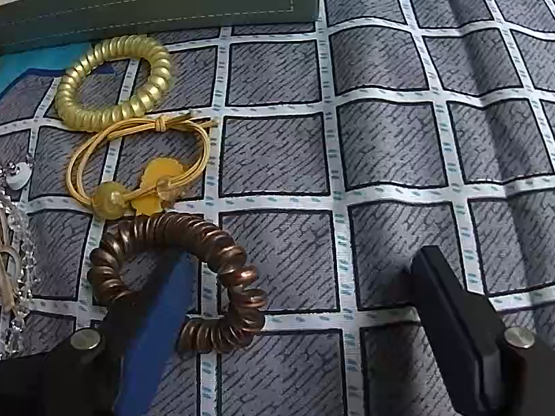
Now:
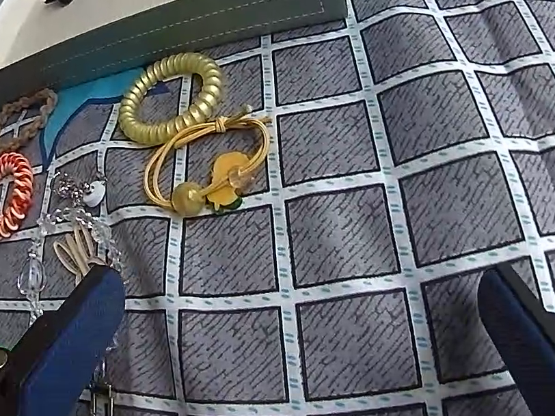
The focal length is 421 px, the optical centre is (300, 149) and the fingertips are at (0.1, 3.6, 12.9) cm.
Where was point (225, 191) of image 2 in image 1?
[150, 201]
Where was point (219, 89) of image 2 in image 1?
[166, 81]
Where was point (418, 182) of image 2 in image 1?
[369, 214]
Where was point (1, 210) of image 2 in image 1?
out of view
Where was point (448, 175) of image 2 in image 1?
[401, 217]
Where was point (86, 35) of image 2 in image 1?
out of view
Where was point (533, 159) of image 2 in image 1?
[497, 207]
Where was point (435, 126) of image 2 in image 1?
[395, 159]
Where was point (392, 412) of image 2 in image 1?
out of view
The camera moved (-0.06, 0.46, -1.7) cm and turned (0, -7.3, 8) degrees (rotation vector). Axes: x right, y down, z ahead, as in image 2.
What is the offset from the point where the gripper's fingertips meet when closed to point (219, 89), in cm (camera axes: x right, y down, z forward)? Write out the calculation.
Same point in image 1: (166, 81)
Lens distortion: small
Without the rotation = (166, 81) rotated by (0, 7.3, -8) degrees = (215, 98)
Disparity in y = 98 - 89 = 9 px, too small to triangulate
Depth ~ 18.9 cm
Right of the camera = (x - centre x) * depth / focal length = (219 - 300) * 18.9 / 421 = -3.6 cm
Down from the camera = (y - centre y) * depth / focal length = (89 - 149) * 18.9 / 421 = -2.7 cm
Offset = (right, down, depth) - fingertips = (-3.6, -2.7, 18.9) - (0.1, 3.6, 12.9) = (-3.7, -6.3, 6.0) cm
Between the fingers? no
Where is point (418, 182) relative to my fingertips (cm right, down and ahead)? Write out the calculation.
Same point in image 1: (369, 214)
Lens distortion: small
Without the rotation = (369, 214) rotated by (0, 7.3, -8) degrees = (434, 202)
Disparity in y = 202 - 182 = 20 px
Pixels from centre = 202 - 149 = 53 px
Depth = (focal length * move down - pixels from centre * move ahead) / disparity = (421 * 0.46 - 53 * (-1.7)) / 20 = (193.66 - (-90.1)) / 20 = 283.76 / 20 = 14.2 cm
Right of the camera = (x - centre x) * depth / focal length = (418 - 300) * 14.2 / 421 = 4.0 cm
Down from the camera = (y - centre y) * depth / focal length = (182 - 149) * 14.2 / 421 = 1.1 cm
Offset = (right, down, depth) - fingertips = (4.0, 1.1, 14.2) - (0.1, 3.6, 12.9) = (3.9, -2.5, 1.3) cm
Between the fingers? no
